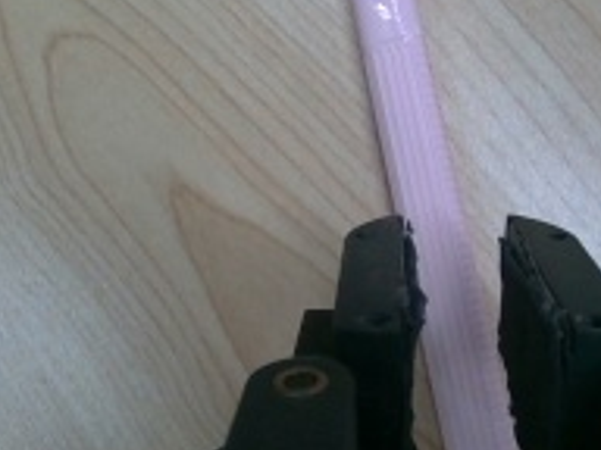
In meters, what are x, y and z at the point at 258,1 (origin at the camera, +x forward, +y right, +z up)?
(0.145, -0.008, 0.047)

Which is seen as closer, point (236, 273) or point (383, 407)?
point (383, 407)

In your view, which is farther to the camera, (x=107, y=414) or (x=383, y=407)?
(x=107, y=414)

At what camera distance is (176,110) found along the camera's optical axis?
144 mm

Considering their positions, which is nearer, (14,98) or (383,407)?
(383,407)

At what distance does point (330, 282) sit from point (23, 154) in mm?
68

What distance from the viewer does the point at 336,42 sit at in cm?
14.0

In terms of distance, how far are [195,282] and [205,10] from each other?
2.23 inches

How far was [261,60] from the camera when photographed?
0.142 metres

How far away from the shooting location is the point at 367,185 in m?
0.135

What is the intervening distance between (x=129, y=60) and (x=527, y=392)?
0.348 feet

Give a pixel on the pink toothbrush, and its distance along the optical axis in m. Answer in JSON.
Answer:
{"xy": [424, 173], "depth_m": 0.131}

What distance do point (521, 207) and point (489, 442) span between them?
45 mm

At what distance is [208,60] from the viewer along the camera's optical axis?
0.144 metres

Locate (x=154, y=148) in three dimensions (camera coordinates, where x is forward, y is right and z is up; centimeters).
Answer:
(14.3, -2.9, 1.5)

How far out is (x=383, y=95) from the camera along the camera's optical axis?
13.6cm

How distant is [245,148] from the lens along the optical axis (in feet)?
0.459

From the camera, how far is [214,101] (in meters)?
0.143
